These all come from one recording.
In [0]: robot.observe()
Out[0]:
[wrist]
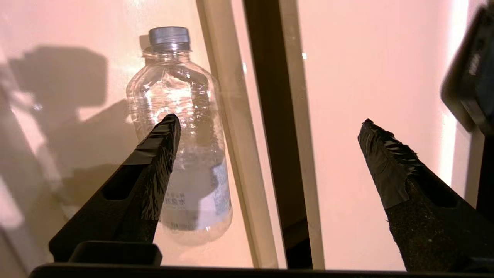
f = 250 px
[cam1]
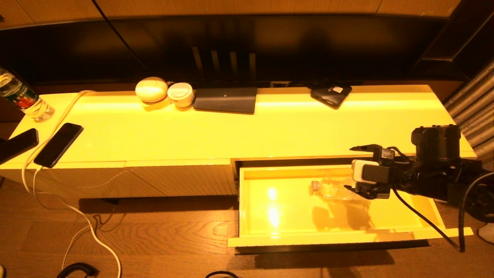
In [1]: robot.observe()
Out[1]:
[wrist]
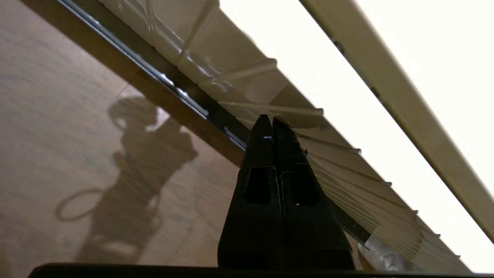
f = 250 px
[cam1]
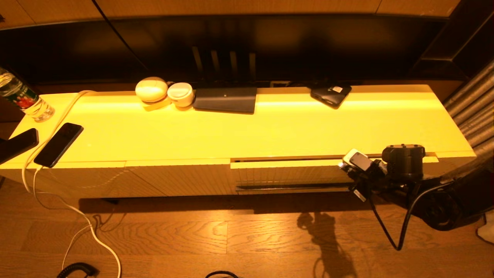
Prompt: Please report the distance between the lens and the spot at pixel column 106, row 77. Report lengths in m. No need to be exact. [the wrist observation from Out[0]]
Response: 0.21

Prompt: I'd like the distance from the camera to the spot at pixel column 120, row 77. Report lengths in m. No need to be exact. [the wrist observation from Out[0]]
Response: 0.22

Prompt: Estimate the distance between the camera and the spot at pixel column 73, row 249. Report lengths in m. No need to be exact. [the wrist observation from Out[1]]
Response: 0.45

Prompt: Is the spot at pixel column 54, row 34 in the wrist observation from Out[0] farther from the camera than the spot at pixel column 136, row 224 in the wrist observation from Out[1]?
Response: No.

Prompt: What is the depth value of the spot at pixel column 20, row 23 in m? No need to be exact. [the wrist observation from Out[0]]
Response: 0.18

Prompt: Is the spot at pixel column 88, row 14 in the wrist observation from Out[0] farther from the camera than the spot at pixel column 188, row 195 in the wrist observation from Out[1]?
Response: No.

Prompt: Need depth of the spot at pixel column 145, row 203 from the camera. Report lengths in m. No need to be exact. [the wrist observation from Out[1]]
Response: 0.48

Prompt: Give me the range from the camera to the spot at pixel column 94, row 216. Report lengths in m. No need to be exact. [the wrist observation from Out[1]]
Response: 0.45

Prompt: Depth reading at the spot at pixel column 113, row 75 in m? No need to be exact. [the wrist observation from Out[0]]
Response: 0.21

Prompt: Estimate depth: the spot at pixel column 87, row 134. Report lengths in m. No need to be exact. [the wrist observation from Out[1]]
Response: 0.43

